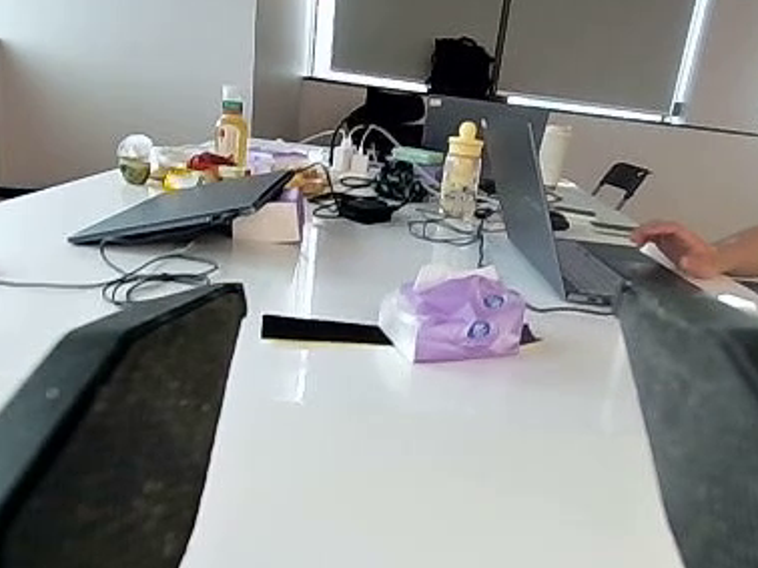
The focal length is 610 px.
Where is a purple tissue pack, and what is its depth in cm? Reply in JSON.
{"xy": [460, 318], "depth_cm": 57.8}
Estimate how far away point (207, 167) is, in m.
1.14
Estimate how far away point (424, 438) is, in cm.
45.1
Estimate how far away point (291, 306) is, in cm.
66.3
